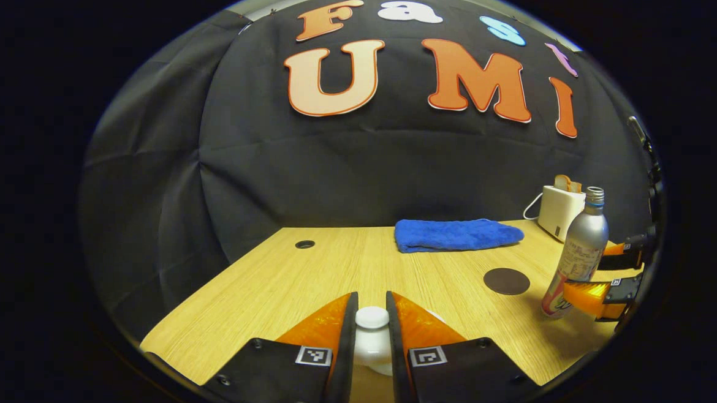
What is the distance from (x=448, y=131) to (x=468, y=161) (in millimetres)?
115

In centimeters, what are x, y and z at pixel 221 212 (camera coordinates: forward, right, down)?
(56.0, -47.8, 3.3)

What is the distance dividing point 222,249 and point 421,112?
2.753ft

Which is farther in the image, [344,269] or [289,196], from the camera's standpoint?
[289,196]

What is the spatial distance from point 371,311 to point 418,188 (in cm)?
49.2

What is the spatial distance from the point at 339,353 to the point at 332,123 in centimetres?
56.0

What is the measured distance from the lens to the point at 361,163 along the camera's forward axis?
1.799 ft

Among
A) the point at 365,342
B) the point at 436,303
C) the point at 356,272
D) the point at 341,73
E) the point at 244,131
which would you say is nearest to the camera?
the point at 365,342

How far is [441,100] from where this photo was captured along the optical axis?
0.439m

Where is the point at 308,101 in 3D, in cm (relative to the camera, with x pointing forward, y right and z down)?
(49.1, -14.8, -33.1)

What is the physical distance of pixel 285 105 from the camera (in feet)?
1.629

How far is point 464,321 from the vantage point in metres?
0.192

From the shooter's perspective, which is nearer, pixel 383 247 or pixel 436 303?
pixel 436 303

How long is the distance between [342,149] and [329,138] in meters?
0.054

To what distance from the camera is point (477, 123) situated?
17.61 inches

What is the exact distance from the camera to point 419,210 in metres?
0.583

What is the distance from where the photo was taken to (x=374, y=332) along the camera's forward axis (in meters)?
0.093

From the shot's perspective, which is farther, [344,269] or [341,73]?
[341,73]

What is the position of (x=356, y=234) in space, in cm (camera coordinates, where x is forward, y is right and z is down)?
(57.4, -0.7, 11.3)

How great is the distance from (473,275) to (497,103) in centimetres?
53.8

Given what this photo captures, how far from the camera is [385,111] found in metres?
0.486

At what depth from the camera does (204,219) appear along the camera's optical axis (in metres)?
0.511

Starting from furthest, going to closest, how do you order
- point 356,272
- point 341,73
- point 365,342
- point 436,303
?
1. point 341,73
2. point 356,272
3. point 436,303
4. point 365,342
